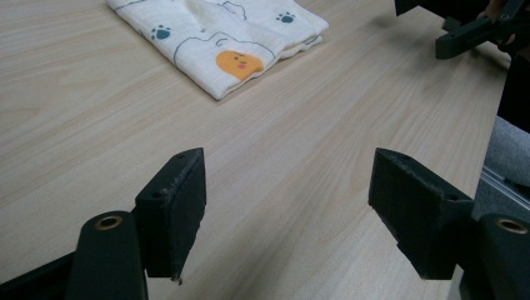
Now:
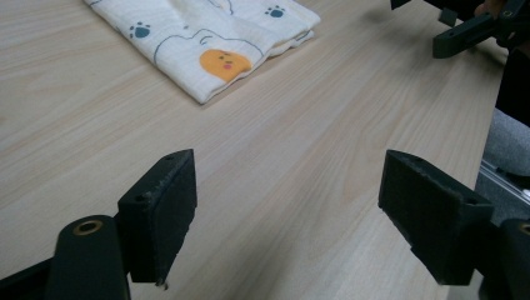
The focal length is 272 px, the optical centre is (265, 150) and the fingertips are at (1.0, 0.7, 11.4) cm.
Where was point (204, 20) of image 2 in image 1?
[220, 24]
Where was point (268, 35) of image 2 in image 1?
[279, 39]
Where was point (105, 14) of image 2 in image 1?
[129, 18]
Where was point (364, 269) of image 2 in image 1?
[363, 264]
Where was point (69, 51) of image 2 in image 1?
[96, 51]
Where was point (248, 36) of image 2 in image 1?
[260, 40]
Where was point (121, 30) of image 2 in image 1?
[144, 32]
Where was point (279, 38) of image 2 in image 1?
[289, 41]
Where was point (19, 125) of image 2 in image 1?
[52, 115]
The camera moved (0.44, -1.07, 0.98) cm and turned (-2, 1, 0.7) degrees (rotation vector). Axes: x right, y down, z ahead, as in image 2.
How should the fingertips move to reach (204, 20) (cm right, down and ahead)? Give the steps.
In image 1: (220, 24)
Lens distortion: small
With the camera's turn undone = (220, 24) rotated by (2, -1, -0.7) degrees = (213, 12)
Disparity in x = 213 - 204 = 9 px, too small to triangulate
Depth ≈ 20.7 cm
Right of the camera = (x - centre x) × depth / focal length = (204 - 265) × 20.7 / 272 = -4.6 cm
Down from the camera = (y - centre y) × depth / focal length = (20 - 150) × 20.7 / 272 = -9.9 cm
Offset = (right, down, depth) - fingertips = (-4.6, -9.9, 20.7) - (1.0, 0.7, 11.4) = (-5.6, -10.6, 9.3) cm
Is that point where the fingertips would close? no
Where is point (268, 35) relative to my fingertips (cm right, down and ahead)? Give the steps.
In image 1: (279, 39)
Lens distortion: small
With the camera's turn undone = (279, 39) rotated by (2, -1, -0.7) degrees = (273, 28)
Disparity in y = 28 - 35 = -7 px, too small to triangulate
Depth ≈ 21.4 cm
Right of the camera = (x - centre x) × depth / focal length = (268 - 265) × 21.4 / 272 = 0.2 cm
Down from the camera = (y - centre y) × depth / focal length = (35 - 150) × 21.4 / 272 = -9.0 cm
Offset = (right, down, depth) - fingertips = (0.2, -9.0, 21.4) - (1.0, 0.7, 11.4) = (-0.8, -9.7, 10.0) cm
Is that point where the fingertips would close? no
